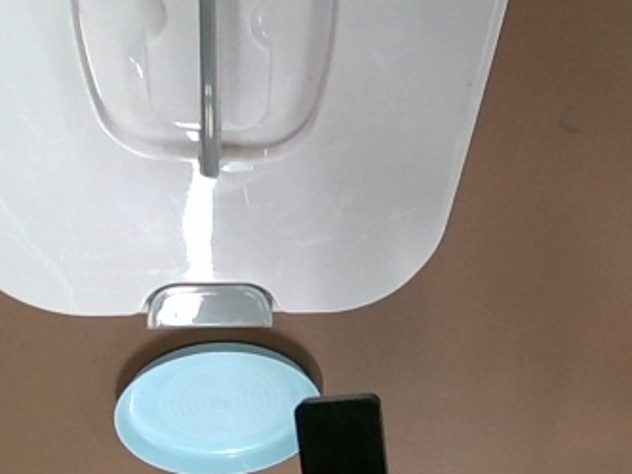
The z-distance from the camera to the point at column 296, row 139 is 33.3 cm.
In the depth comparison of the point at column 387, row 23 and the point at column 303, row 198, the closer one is the point at column 387, row 23.
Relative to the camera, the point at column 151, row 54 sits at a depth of 30.4 cm.
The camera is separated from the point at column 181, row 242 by 36.2 cm.
